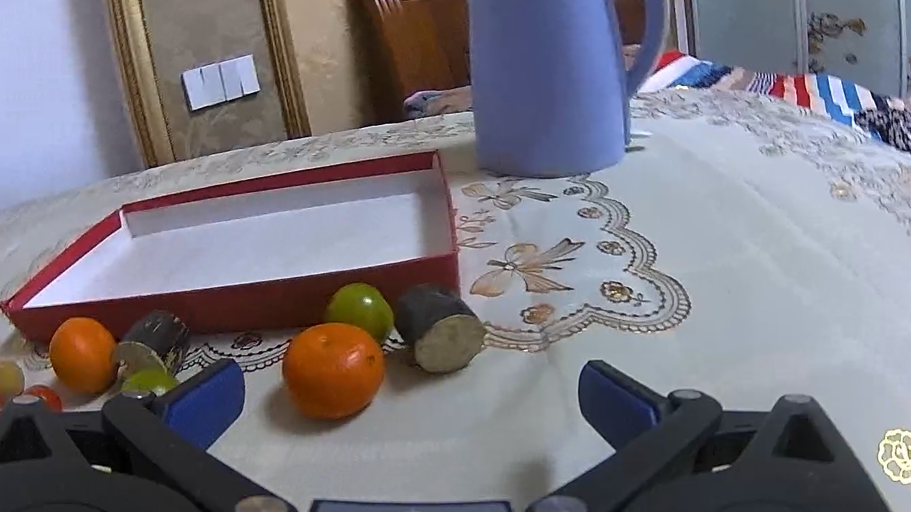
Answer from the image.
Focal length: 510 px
If the two objects were actually the same size, which would look smaller in the image, the blue kettle or the small orange @ column 332, row 368? Format: JSON
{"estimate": "the blue kettle"}
To avoid crossing, the arm entering from the image's left edge should take which object, the blue kettle or the green tomato @ column 362, row 307? Format: JSON
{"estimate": "the green tomato"}
After exchanging the positions of the blue kettle and the small orange @ column 332, row 368, would the camera see the small orange @ column 332, row 368 as the more distant of the two? Format: JSON
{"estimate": "yes"}
If a laser pointer's dot moved from the blue kettle to the green tomato @ column 362, row 307 on a screen displaying this picture, would it travel right or left? Format: JSON
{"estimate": "left"}
Which would be easier to squeeze onto a nearly full shelf, the blue kettle or the small orange @ column 332, row 368? Format: JSON
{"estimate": "the small orange"}
If you cut the photo in half but wanted to keep the part of the red box @ column 248, row 254, which half would you throw away, left or right? Format: JSON
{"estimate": "right"}
